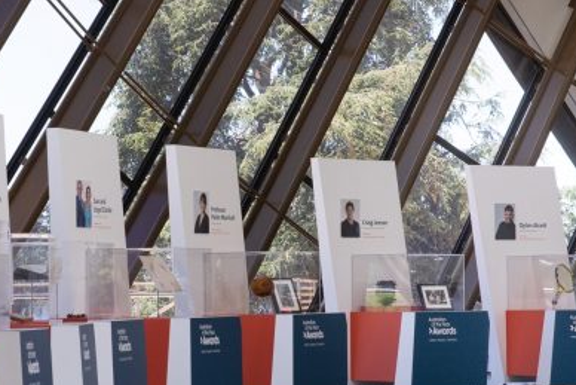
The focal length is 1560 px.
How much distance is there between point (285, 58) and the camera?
1848 cm

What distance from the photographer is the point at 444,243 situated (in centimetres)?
2137

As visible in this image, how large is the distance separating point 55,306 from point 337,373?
5873 millimetres

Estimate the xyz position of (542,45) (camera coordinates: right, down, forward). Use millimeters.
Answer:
(3666, -2117, 22862)

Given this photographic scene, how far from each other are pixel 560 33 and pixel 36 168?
1095cm

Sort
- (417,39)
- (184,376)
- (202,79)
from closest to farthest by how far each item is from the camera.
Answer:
(184,376) → (202,79) → (417,39)

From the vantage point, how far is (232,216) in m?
16.2

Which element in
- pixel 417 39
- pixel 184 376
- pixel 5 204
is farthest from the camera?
pixel 417 39

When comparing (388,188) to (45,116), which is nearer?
(45,116)

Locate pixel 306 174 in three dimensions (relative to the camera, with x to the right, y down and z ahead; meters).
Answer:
(0.22, -0.21, 18.54)

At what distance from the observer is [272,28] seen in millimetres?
18402

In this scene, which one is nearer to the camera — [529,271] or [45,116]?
[45,116]

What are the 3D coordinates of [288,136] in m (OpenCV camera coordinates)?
(0.01, -0.66, 18.46)

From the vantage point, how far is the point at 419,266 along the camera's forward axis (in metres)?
18.1

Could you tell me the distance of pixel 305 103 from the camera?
1864 cm

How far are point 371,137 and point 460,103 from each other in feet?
7.02

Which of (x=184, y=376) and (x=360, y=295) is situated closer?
(x=184, y=376)

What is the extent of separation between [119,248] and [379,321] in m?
5.65

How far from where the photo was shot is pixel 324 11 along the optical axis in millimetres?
19117

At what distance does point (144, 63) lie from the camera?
642 inches

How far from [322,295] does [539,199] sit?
148 inches

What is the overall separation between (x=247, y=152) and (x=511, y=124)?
18.7ft

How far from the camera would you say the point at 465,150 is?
70.7ft
